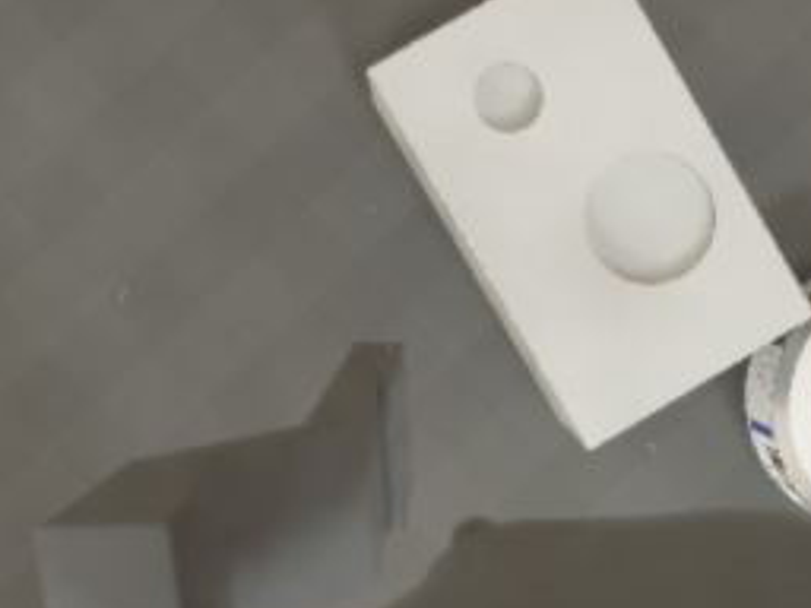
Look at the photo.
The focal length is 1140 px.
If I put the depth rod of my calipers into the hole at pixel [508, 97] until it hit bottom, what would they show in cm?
0.6

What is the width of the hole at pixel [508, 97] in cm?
1.9

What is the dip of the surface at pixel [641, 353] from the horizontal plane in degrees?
0

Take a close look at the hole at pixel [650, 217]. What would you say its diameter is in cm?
3.6

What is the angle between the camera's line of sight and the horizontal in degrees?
88

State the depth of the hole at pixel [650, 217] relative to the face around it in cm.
0.4

